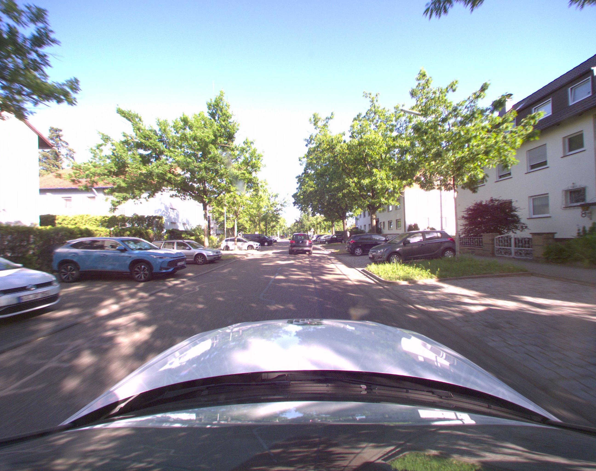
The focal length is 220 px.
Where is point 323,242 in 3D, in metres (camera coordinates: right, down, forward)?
(3.26, 1.17, 33.60)

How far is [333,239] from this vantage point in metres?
33.5

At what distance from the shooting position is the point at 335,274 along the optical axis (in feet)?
28.3

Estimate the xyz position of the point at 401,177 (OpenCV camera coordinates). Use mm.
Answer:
(4046, -2256, 9061)

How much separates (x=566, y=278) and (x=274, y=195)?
41778 mm

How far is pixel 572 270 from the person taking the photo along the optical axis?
6449 millimetres

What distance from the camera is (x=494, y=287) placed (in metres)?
5.61

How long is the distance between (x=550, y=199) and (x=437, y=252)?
8517 millimetres

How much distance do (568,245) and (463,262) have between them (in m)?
3.26

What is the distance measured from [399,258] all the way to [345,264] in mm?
2820

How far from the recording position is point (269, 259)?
1411cm

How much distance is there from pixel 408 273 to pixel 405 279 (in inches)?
14.4

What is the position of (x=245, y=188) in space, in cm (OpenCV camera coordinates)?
(-573, -458, 2261)

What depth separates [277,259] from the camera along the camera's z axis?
1367cm

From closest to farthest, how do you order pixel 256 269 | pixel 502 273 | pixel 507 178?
pixel 502 273 → pixel 256 269 → pixel 507 178

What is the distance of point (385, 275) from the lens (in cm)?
737

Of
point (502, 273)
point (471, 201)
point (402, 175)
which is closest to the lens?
point (502, 273)

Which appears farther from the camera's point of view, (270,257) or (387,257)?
(270,257)

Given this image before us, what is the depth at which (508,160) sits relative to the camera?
7.01 m

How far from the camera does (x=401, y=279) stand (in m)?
6.87

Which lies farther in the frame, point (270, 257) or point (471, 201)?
point (471, 201)

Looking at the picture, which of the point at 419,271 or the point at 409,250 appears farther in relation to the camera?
the point at 409,250

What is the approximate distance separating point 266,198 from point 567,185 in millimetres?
35026
